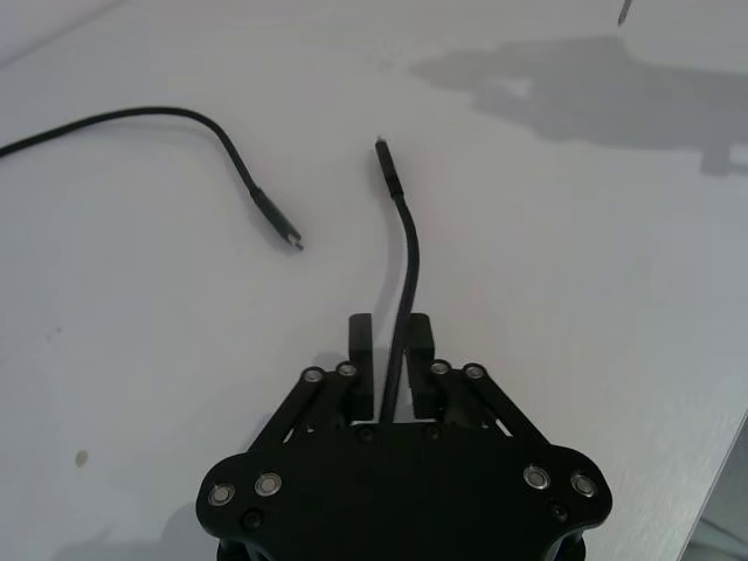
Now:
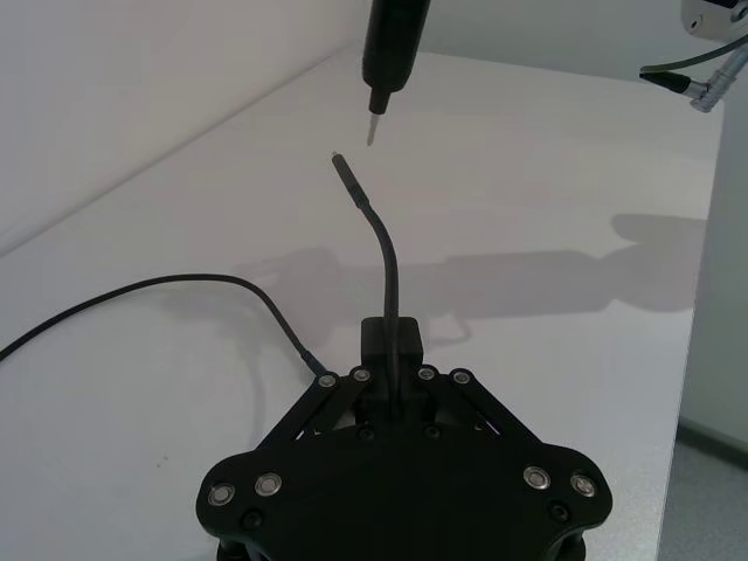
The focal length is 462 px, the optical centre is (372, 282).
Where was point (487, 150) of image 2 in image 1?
out of view
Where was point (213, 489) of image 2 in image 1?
on the gripper
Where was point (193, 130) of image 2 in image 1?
out of view
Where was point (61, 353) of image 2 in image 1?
out of view
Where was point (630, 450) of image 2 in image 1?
[683, 398]
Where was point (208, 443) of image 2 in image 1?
[114, 315]
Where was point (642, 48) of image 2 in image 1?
out of view
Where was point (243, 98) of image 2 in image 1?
out of view
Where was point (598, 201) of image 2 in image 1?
[725, 39]
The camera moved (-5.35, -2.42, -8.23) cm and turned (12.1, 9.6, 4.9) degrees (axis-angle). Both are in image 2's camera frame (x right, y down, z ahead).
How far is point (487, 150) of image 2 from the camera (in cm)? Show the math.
Match in image 1: out of view, so can't triangulate
Depth by eye ≈ 49.0 cm
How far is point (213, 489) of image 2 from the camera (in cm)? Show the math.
Match in image 1: it moves with the camera, so can't triangulate
Depth by eye ≈ 9.7 cm
